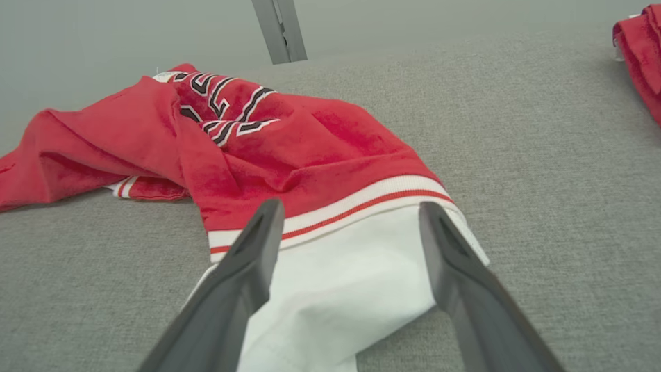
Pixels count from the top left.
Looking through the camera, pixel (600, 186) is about 18.2cm away.
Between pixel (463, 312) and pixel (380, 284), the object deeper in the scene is pixel (380, 284).
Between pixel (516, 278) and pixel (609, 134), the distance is 13.0cm.
